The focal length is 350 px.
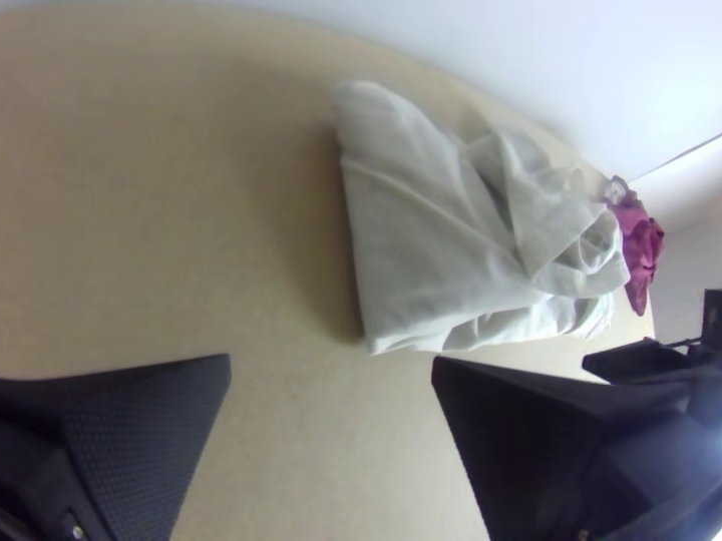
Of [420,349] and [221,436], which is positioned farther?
[420,349]

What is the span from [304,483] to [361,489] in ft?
0.123

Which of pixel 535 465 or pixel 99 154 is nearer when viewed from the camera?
pixel 535 465

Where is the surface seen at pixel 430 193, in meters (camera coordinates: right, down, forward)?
(0.042, -0.046, 0.200)

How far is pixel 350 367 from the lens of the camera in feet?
0.653

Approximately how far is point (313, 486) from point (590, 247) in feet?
0.865

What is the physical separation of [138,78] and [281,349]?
0.211 m

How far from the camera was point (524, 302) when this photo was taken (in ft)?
0.687

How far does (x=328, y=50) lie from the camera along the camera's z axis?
27.0 centimetres

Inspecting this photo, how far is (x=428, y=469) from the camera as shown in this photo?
205 millimetres

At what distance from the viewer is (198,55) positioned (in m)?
0.205

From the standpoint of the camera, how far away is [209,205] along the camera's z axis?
0.602 ft

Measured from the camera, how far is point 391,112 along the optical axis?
201 millimetres

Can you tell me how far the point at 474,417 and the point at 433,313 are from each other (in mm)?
116

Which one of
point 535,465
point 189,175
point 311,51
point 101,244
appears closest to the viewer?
point 535,465

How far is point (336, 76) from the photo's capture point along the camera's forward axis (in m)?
0.264

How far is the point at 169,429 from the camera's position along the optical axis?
6.5 centimetres

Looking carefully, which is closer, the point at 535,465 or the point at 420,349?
the point at 535,465

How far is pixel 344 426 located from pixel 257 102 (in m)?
0.223

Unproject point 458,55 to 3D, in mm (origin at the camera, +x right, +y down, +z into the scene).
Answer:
(156, -327, 441)

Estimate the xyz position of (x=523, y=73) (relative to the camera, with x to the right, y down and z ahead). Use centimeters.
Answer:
(28.4, -33.3, 47.3)

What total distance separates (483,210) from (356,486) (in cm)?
18.9

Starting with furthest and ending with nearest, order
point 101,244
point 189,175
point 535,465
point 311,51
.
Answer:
1. point 311,51
2. point 189,175
3. point 101,244
4. point 535,465
